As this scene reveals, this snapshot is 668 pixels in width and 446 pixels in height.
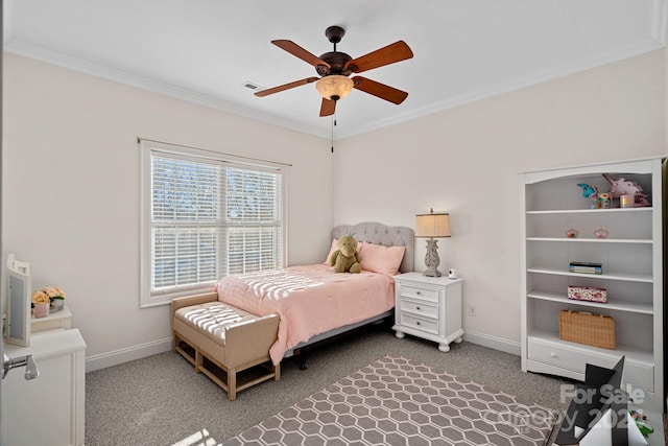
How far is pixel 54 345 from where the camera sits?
2.00m

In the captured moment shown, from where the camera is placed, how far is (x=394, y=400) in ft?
8.36

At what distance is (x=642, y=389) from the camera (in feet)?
5.36

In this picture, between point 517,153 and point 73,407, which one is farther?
point 517,153

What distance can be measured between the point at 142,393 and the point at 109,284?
41.6 inches

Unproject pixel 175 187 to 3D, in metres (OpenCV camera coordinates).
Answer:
(-1.64, -0.37, 3.59)

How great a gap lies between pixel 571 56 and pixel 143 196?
402cm

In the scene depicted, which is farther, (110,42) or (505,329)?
(505,329)

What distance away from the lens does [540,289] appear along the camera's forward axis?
3.24 m

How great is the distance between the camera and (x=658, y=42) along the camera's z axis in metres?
2.63

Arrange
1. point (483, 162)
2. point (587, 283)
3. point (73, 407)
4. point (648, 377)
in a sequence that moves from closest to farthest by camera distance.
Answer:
point (73, 407), point (648, 377), point (587, 283), point (483, 162)

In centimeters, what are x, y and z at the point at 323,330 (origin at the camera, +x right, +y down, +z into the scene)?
(-10, 98, 314)

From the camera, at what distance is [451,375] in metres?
2.93

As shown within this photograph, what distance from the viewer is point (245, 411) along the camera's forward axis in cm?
242

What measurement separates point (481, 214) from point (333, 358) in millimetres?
2104

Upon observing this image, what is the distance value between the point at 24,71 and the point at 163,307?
7.54ft

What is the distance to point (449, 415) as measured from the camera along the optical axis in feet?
7.78

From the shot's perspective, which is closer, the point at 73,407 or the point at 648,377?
the point at 73,407

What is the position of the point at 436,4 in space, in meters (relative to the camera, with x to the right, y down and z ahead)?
(0.67, -1.42, 2.25)

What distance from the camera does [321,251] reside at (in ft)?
16.6

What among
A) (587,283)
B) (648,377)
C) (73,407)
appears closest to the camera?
(73,407)

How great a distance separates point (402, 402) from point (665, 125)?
288cm

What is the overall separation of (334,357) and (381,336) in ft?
2.53
